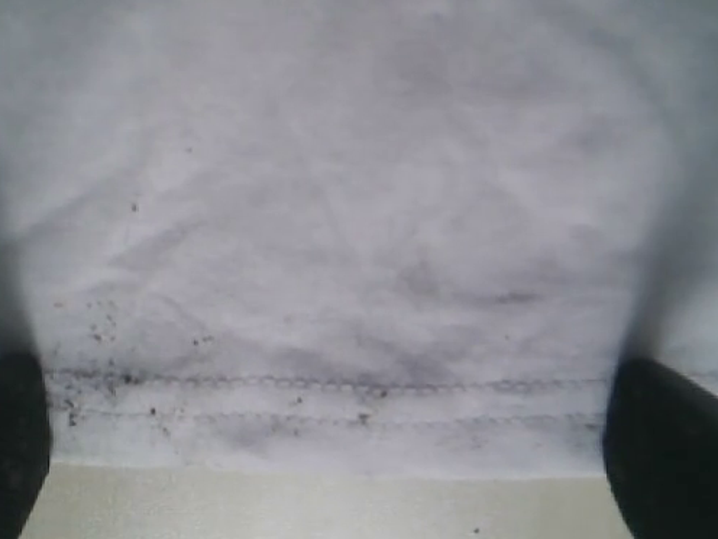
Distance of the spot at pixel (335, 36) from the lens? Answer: Around 0.094m.
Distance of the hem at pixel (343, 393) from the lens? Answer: Around 0.119m.
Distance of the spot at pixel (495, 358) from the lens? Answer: Around 0.118m.
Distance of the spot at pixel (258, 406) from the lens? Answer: Around 0.119m.
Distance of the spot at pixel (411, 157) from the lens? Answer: Around 0.102m.
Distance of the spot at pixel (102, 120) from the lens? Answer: Around 0.098m.
